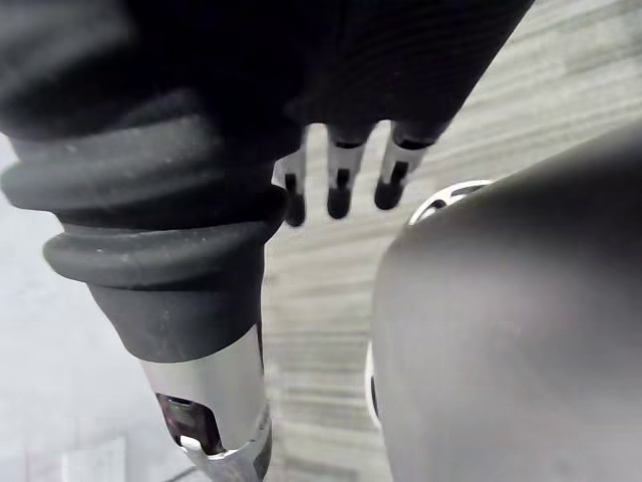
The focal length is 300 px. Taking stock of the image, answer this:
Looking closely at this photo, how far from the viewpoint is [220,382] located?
0.250ft

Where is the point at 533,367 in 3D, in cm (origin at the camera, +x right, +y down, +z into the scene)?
(5.8, 3.0, 8.0)

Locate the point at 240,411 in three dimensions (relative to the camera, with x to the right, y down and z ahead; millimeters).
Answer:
(-21, 45, 86)

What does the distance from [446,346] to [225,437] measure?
6.9cm

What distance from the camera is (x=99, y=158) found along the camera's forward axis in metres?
0.045

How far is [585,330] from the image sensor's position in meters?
0.074

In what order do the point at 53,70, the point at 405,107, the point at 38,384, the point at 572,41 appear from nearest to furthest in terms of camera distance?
1. the point at 53,70
2. the point at 405,107
3. the point at 38,384
4. the point at 572,41

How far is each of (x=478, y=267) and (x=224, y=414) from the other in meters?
0.087

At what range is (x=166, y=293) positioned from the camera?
60 millimetres

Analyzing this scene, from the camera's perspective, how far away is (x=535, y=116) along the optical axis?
0.507m

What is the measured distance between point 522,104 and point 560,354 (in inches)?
23.62

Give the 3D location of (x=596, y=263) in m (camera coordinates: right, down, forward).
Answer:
(0.071, 0.003, 0.076)

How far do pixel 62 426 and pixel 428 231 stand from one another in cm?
54.8

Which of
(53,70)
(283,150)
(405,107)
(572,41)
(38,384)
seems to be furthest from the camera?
(572,41)

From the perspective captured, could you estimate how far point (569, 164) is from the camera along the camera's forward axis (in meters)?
0.096

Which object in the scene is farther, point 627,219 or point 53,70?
point 627,219

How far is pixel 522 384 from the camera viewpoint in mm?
80

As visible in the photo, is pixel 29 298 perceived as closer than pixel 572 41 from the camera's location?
Yes

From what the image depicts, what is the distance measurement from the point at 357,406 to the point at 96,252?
64.7cm

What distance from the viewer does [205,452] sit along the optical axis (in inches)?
3.34

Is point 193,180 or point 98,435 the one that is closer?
point 193,180

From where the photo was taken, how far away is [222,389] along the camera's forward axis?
7.8cm

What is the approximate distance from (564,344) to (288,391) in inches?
27.00
